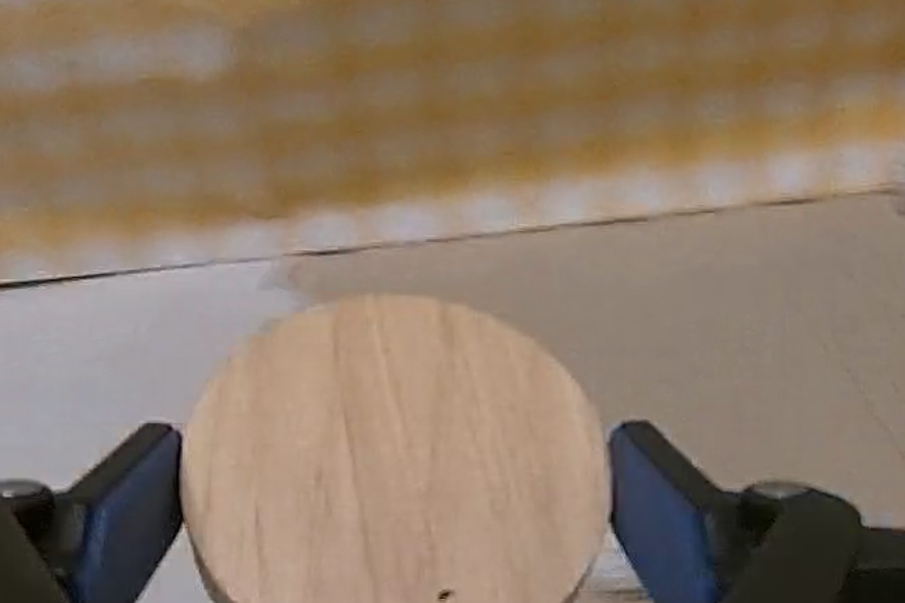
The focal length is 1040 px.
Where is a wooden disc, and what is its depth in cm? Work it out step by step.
Pixel: (393, 468)
Edge pixels: (183, 495), (609, 495)
Apparent span = 609 - 183 = 426 px
Actual span ≈ 5.4 cm
Depth = focal length * actual span / apparent span = 1040 * 5.4 / 426 = 13.2 cm
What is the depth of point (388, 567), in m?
0.118
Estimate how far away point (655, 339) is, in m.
0.430
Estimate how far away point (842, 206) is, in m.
0.496
